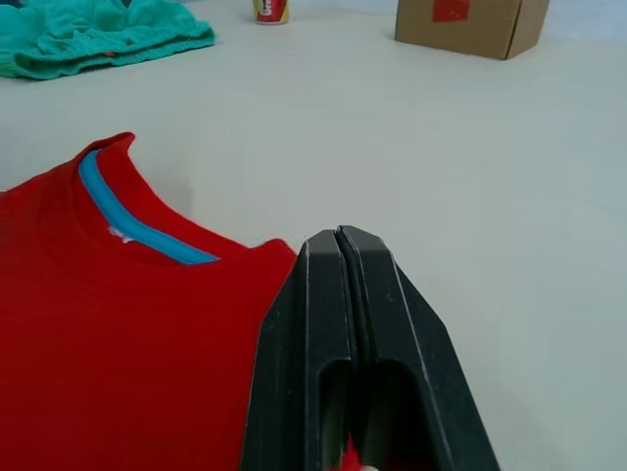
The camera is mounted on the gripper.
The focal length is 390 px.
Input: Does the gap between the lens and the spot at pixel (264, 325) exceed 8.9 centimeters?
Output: Nope
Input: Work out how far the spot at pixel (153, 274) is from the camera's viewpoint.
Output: Roughly 16.0 centimeters
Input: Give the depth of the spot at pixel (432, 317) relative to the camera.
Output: Roughly 6.3 centimeters
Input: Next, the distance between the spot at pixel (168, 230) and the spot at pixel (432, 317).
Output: Roughly 15.9 centimeters
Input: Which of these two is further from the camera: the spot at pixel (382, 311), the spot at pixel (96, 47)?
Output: The spot at pixel (96, 47)
